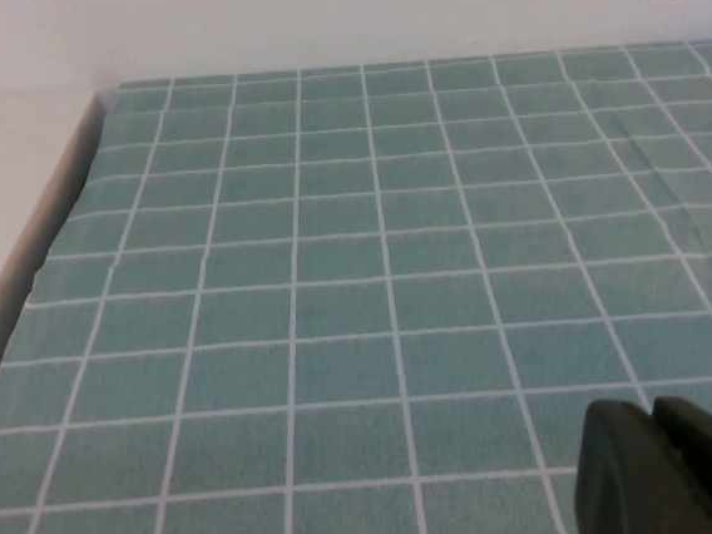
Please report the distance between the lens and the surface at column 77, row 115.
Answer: 0.547 meters
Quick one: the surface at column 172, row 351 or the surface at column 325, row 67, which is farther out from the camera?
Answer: the surface at column 325, row 67
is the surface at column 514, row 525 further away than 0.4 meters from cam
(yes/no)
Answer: no
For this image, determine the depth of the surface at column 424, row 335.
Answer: 0.353 meters
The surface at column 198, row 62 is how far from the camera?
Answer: 0.581 meters
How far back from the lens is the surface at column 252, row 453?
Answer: 0.306 meters
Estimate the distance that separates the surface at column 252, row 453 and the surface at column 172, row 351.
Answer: 0.074 meters
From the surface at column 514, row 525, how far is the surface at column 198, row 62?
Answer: 0.432 meters
